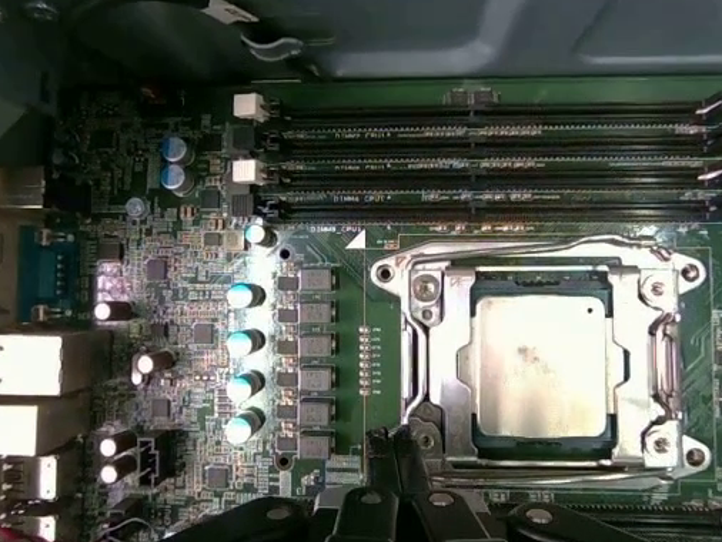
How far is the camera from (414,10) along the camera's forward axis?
14.9 cm

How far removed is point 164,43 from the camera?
159mm

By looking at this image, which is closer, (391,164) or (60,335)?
(60,335)

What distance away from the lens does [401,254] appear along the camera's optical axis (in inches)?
7.09

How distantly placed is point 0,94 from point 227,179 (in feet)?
0.20

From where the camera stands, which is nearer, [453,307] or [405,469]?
[405,469]

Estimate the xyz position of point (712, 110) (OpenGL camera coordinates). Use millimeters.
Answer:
(106, 48, -167)

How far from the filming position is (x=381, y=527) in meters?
0.10

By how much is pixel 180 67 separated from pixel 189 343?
87 mm

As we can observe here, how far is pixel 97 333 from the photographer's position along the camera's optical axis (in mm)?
179

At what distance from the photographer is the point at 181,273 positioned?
18.5 centimetres

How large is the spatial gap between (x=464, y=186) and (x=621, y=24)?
0.201ft

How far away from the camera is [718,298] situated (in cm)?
17.3

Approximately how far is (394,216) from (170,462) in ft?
0.35

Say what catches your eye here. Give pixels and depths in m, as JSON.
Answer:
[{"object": "motherboard", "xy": [196, 297], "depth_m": 0.185}]

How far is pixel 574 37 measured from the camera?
0.16m

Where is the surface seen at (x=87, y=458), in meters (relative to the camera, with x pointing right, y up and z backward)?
(-0.089, -0.061, -0.184)
